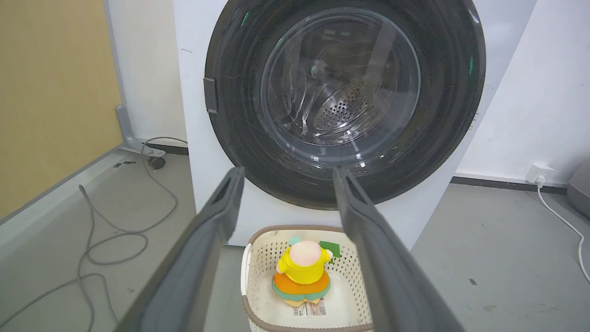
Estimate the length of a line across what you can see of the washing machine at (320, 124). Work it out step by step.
True size ≈ 60.0 cm
Endpoints: (185, 124), (478, 124)
Apparent size = 478 - 185 = 293 px
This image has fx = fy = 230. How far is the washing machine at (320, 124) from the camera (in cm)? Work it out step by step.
Distance = focal length × true size / apparent size = 230 × 60.0 / 293 = 47.1 cm
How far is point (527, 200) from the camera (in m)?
1.066
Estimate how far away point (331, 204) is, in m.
0.514
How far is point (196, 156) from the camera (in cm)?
50.7
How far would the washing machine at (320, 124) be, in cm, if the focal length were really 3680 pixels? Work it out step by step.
Distance = focal length × true size / apparent size = 3680 × 60.0 / 293 = 753.6 cm
